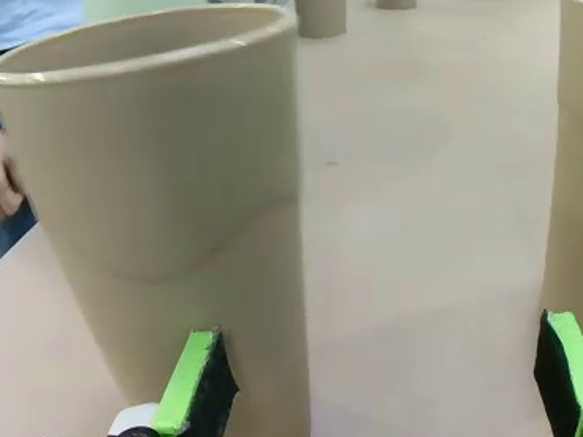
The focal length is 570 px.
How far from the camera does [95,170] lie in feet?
0.398

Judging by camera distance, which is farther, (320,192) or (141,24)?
(320,192)

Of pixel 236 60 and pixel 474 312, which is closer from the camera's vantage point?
pixel 236 60

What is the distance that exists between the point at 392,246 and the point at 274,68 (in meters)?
0.221

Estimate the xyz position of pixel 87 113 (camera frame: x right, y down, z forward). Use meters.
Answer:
(-0.042, -0.021, 0.113)

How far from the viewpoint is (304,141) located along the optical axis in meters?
0.467

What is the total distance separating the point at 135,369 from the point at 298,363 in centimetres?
5.3

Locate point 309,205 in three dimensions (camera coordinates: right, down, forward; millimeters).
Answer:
(12, -9, 382)

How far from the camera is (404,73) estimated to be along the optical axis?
1.954ft

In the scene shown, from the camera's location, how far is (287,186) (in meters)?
0.150

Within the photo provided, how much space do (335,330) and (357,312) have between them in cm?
1.6

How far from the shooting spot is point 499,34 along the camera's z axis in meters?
0.715

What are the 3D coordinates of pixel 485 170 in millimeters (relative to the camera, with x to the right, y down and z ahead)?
(141, -34, 402)

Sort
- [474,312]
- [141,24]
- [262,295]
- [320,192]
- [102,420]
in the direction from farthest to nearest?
[320,192] > [474,312] > [102,420] > [141,24] > [262,295]

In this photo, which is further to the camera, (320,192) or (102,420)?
(320,192)

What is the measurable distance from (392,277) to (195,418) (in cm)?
21.4

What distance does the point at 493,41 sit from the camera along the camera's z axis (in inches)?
27.12

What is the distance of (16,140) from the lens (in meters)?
0.126

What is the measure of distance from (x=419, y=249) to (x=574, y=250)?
115mm

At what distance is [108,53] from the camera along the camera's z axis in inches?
6.74

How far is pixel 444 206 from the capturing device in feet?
1.200

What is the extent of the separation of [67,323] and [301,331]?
167mm

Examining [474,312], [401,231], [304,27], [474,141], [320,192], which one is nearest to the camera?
[474,312]
